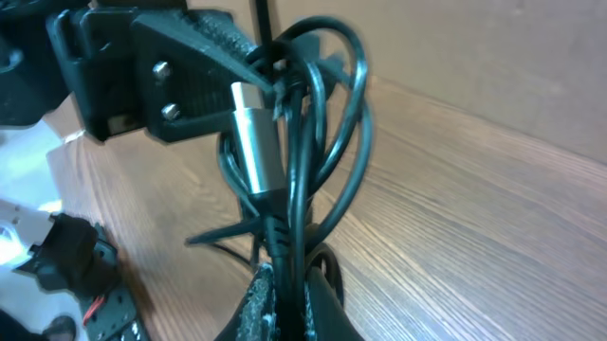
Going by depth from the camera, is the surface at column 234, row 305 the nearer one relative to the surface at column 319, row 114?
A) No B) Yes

A) No

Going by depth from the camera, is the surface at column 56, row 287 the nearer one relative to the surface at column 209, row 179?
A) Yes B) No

A) Yes

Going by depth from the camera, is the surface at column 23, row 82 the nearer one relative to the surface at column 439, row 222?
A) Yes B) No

A) Yes

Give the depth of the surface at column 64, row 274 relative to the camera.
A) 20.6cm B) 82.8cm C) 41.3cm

C) 41.3cm

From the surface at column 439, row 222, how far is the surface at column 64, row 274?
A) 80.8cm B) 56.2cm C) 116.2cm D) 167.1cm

B) 56.2cm

